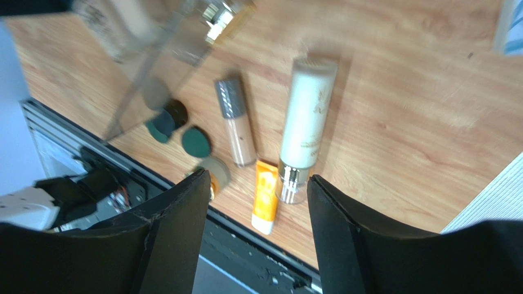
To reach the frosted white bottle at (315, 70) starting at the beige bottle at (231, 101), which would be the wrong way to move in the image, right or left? left
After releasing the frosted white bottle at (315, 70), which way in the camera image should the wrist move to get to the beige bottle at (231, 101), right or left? left
